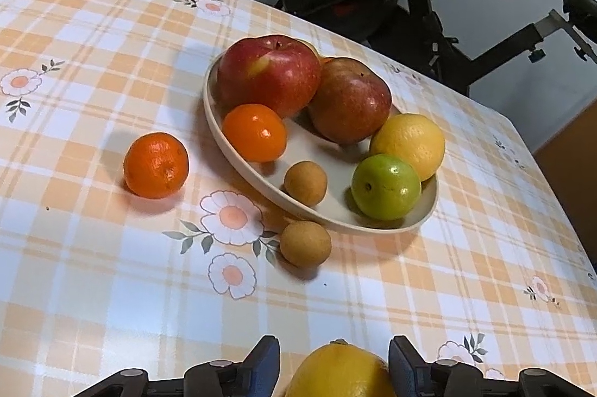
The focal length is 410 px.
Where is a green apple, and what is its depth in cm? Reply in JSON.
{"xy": [384, 187], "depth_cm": 25.9}
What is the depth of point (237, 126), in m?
0.23
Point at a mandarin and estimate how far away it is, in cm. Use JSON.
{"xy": [155, 162], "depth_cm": 18.8}
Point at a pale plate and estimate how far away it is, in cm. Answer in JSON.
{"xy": [306, 138], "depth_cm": 29.9}
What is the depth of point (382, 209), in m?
0.27
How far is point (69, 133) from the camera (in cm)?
19.8
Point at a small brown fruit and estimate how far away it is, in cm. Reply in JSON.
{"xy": [306, 182], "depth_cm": 24.3}
